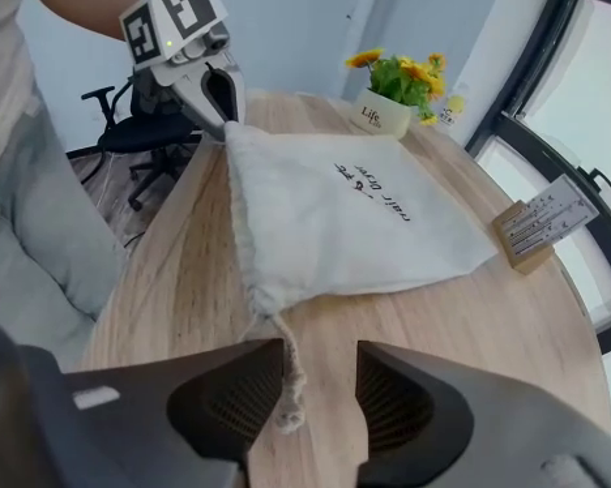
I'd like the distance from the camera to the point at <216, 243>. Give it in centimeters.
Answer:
14.8 centimeters.
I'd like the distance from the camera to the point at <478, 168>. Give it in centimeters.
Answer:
42.0 centimeters.
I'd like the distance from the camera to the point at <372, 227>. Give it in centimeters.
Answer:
16.3 centimeters.
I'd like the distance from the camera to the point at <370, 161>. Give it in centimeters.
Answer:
25.8 centimeters.
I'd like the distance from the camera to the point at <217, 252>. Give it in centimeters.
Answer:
14.4 centimeters.
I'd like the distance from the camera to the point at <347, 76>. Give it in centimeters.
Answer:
92.3 centimeters.
